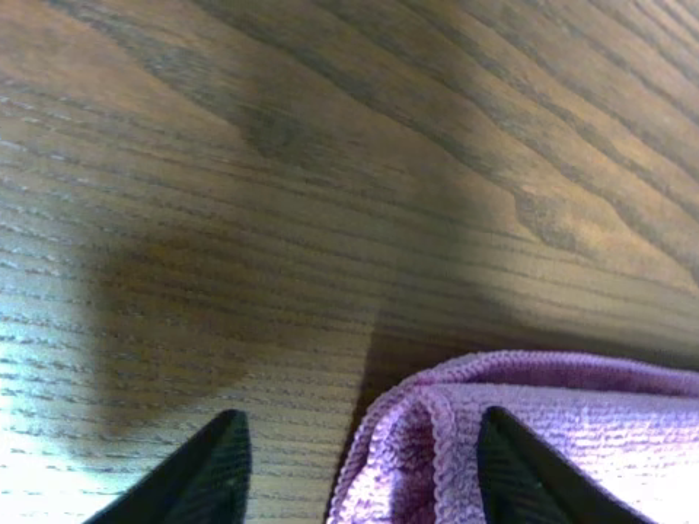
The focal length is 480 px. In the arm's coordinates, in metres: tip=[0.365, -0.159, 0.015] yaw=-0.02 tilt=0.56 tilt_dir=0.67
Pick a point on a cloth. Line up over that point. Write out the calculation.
Cloth: pixel (689, 441)
Where the gripper would land: (306, 387)
Offset right in the image: about 0.098 m
Offset up in the image: about -0.018 m
Image right, in the arm's axes = (cos(yaw), sin(yaw)) = (cos(-0.02), sin(-0.02)) = (1.000, -0.020)
Image up, in the arm's axes = (-sin(yaw), cos(yaw)) = (0.020, 1.000)
Move = offset right * image right + offset up * image up = 0.098 * (1.000, -0.020) + (-0.018) * (0.020, 1.000) = (0.098, -0.020) m
Goal = tip + move = (0.365, -0.159) + (0.098, -0.020) = (0.463, -0.179) m
Length of the move = sqrt(0.098^2 + (-0.020)^2) = 0.100 m
Lined up already (within 0.02 m)? 0.100 >= 0.02, so no
